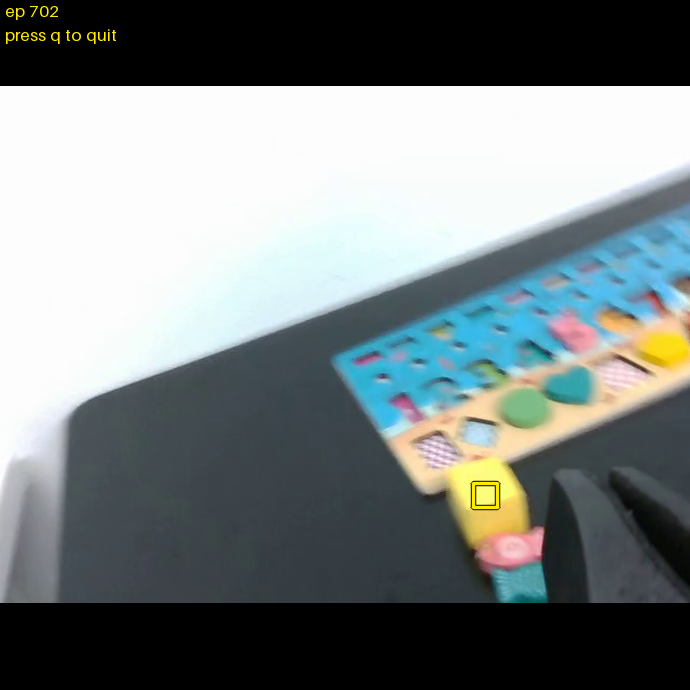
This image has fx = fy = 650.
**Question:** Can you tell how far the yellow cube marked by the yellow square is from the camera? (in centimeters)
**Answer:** 38.8 cm.

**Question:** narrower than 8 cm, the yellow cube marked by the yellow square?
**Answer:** Yes.

